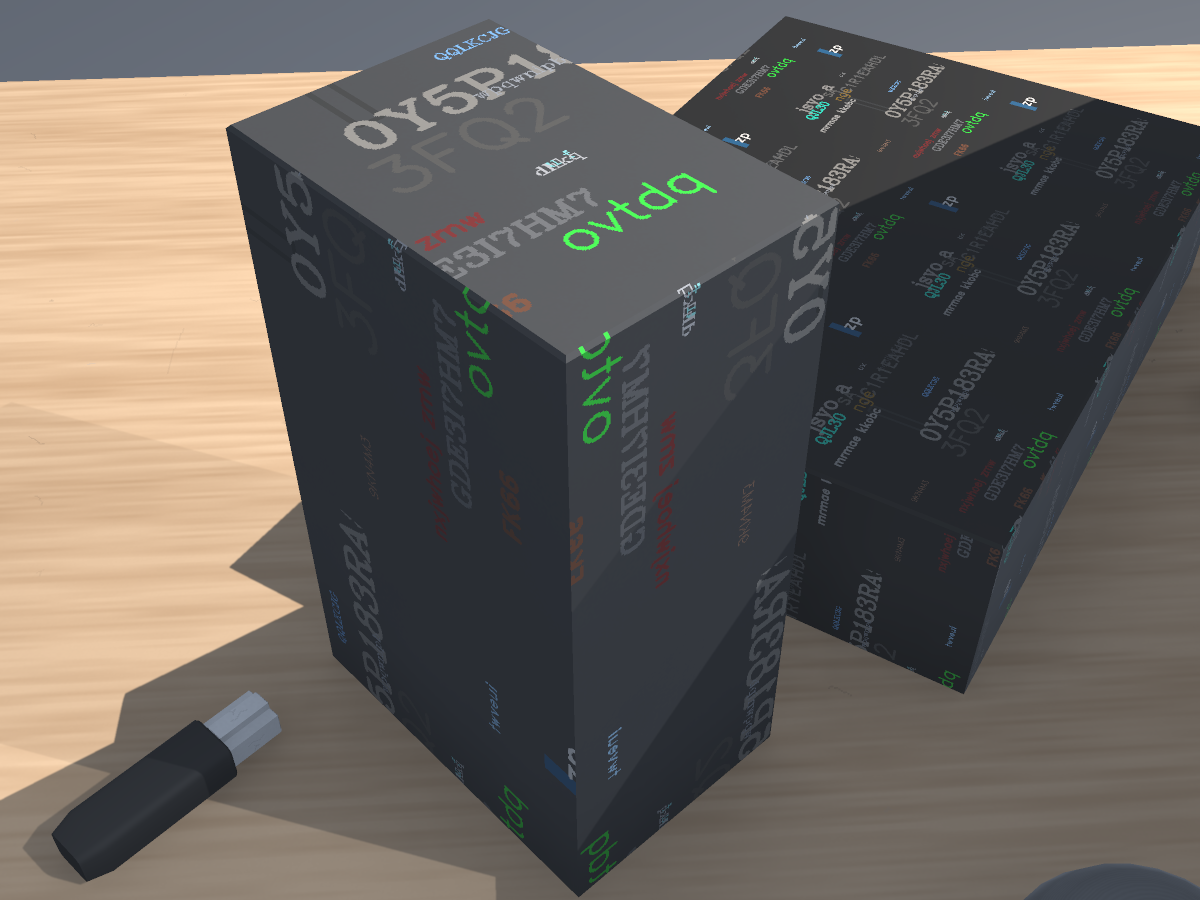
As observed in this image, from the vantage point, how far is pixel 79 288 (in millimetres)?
504

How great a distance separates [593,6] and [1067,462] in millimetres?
2037

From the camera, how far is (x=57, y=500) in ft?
1.401

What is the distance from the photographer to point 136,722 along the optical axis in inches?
14.47

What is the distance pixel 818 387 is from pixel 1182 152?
0.575ft

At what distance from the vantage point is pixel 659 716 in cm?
31.1

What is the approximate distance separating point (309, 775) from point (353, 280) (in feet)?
0.483

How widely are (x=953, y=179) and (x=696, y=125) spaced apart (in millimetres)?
86

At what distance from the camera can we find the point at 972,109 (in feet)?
1.586

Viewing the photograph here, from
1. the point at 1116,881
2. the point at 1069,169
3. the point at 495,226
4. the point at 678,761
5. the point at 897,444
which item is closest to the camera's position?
the point at 495,226

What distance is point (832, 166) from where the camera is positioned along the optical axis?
45.7 cm

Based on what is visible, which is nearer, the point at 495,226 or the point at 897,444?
the point at 495,226

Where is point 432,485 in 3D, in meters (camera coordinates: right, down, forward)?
(-0.033, 0.007, 0.281)

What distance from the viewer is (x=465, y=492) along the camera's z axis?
0.272 metres

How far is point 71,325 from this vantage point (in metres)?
0.489

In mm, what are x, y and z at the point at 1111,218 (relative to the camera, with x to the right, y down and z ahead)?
(155, -70, 435)

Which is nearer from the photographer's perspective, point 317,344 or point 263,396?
point 317,344

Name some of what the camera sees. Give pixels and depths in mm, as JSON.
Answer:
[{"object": "plug", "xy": [163, 787], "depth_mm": 339}]
